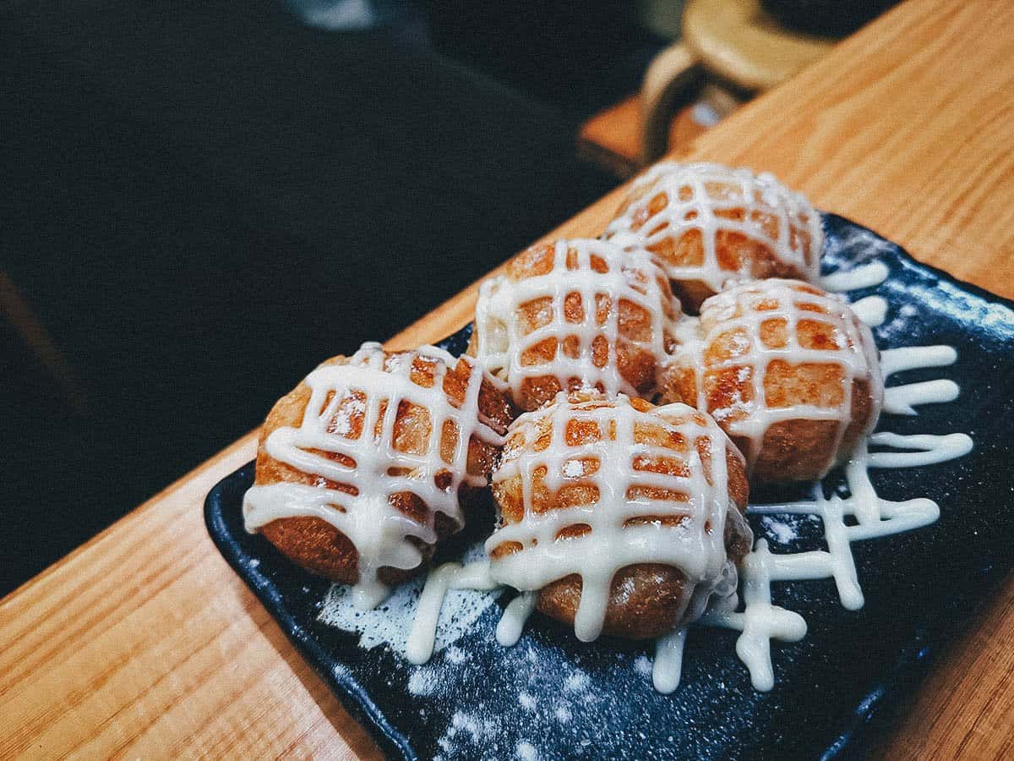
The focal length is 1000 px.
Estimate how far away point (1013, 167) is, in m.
0.253
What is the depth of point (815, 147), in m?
0.272
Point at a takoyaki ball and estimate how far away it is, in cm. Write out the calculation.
Pixel: (720, 228)
Edges: (620, 212), (821, 243)
Apparent size = sqrt((821 - 620)**2 + (243 - 212)**2) = 203 px
Physical size ~ 4.2 cm
Depth = focal length * physical size / apparent size = 1000 * 4.2 / 203 = 20.7 cm
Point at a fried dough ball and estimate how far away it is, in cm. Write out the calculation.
Pixel: (619, 514)
Edges: (493, 486), (751, 543)
Apparent size = sqrt((751 - 493)**2 + (543 - 486)**2) = 264 px
Physical size ~ 4.3 cm
Depth = focal length * physical size / apparent size = 1000 * 4.3 / 264 = 16.3 cm
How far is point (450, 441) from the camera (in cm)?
17.5
